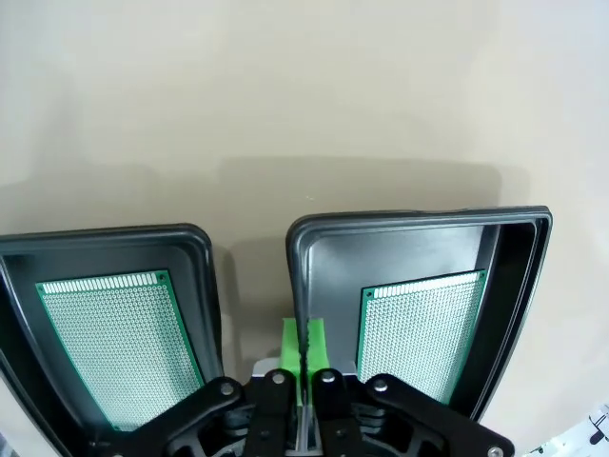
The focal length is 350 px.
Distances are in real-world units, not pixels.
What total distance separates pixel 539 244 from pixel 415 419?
0.400ft

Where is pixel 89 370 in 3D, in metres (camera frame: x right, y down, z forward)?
(-0.126, 0.081, 0.163)

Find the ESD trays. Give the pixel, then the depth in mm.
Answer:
(519, 287), 163 mm

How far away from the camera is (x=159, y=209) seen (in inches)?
5.47

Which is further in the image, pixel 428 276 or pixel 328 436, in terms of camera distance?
pixel 428 276

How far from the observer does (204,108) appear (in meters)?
0.127

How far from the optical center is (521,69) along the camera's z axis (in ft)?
0.464

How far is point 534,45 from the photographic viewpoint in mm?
137

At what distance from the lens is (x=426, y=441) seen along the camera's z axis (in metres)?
0.081

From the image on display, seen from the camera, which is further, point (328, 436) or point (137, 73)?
point (137, 73)

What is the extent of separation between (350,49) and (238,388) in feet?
0.437

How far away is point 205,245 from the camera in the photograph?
115mm

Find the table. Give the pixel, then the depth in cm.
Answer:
[286,95], 13.1 cm

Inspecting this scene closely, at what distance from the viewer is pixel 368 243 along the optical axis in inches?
6.27

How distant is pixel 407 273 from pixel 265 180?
3.43 inches

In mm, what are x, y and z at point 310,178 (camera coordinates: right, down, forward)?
(3, -24, 146)

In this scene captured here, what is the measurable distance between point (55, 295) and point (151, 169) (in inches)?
3.45

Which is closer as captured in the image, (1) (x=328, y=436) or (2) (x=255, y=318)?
(1) (x=328, y=436)

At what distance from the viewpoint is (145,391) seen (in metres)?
0.174
